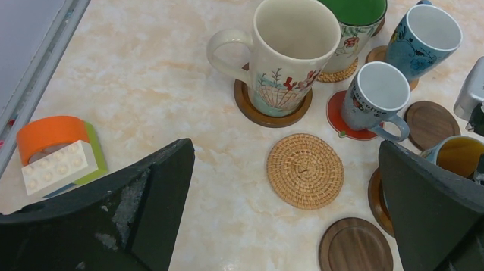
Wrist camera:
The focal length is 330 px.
Up or down in the image: which way must the dark walnut disc move to reach the woven tan coaster located at (337, 75)?
=> Up
With the round dark brown wooden coaster located at (245, 103) as the reference, is the woven tan coaster located at (337, 75) to its left or right in the image?
=> Right
with the woven tan coaster located at (337, 75) as reference, is the round rattan coaster located at (304, 169) up or down in the image
=> Down
